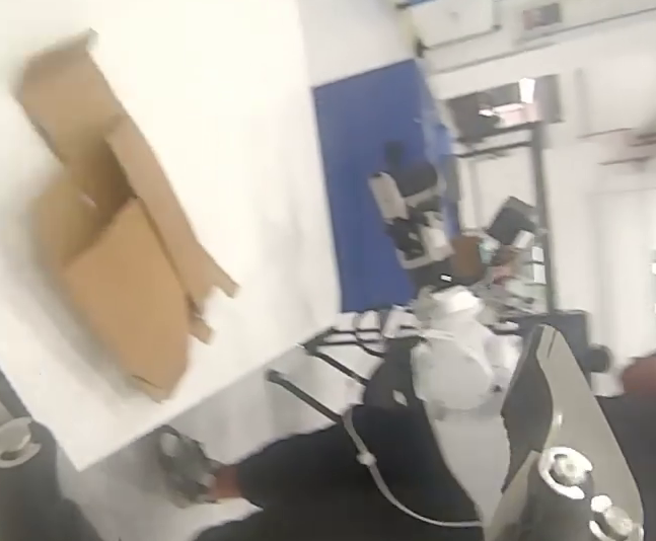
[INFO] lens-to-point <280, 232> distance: 59.9 cm.
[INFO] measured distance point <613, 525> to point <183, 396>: 34.3 cm.
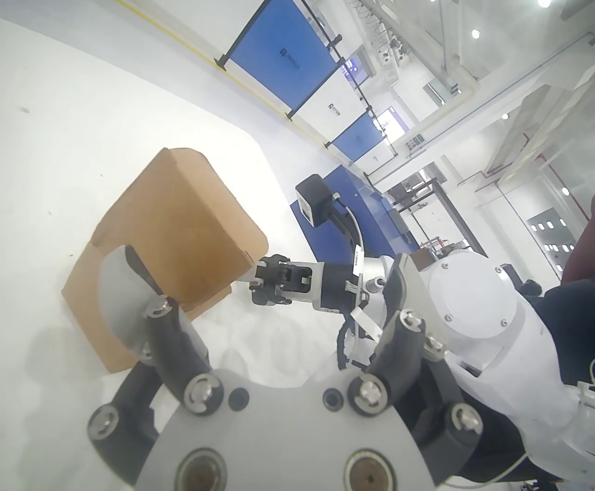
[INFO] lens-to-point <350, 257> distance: 56.8 cm.
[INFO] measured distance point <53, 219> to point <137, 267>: 19.9 cm.
